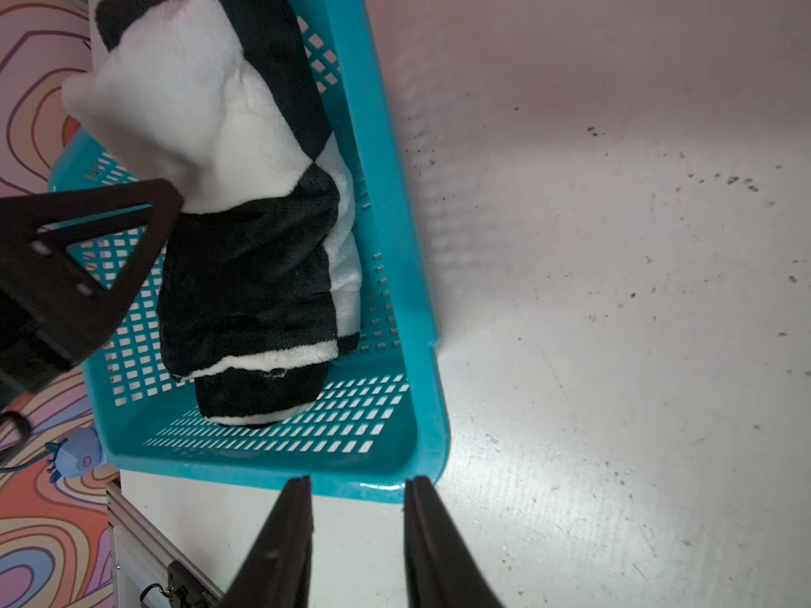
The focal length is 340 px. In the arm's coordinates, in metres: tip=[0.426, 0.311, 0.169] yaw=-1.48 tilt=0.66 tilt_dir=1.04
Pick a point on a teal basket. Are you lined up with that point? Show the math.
Teal basket: pixel (369, 438)
Where the gripper would land if it went straight down: (438, 429)
Error right in the image: about -0.051 m
Error up in the image: about -0.028 m
Image right, in the arm's axes = (cos(yaw), sin(yaw)) = (cos(-1.48), sin(-1.48)) = (0.091, -0.996)
Image up, in the arm's axes = (-sin(yaw), cos(yaw)) = (0.996, 0.091)
Move = error right * image right + error up * image up = -0.051 * (0.091, -0.996) + (-0.028) * (0.996, 0.091) = (-0.033, 0.048) m
New position = tip + move = (0.426, 0.311) + (-0.033, 0.048) = (0.393, 0.359) m
Distance to move = sqrt((-0.033)^2 + 0.048^2) = 0.058 m
Lined up (within 0.02 m)? 0.058 >= 0.02, so no
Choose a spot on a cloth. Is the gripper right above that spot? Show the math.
Cloth: pixel (200, 98)
Where the gripper would land if it went straight down: (438, 429)
Error right in the image: about -0.134 m
Error up in the image: about 0.145 m
Image right, in the arm's axes = (cos(yaw), sin(yaw)) = (cos(-1.48), sin(-1.48)) = (0.091, -0.996)
Image up, in the arm's axes = (-sin(yaw), cos(yaw)) = (0.996, 0.091)
Move = error right * image right + error up * image up = -0.134 * (0.091, -0.996) + 0.145 * (0.996, 0.091) = (0.132, 0.147) m
New position = tip + move = (0.426, 0.311) + (0.132, 0.147) = (0.558, 0.458) m
Distance to move = sqrt(0.132^2 + 0.147^2) = 0.198 m
Lined up (within 0.02 m)? 0.198 >= 0.02, so no
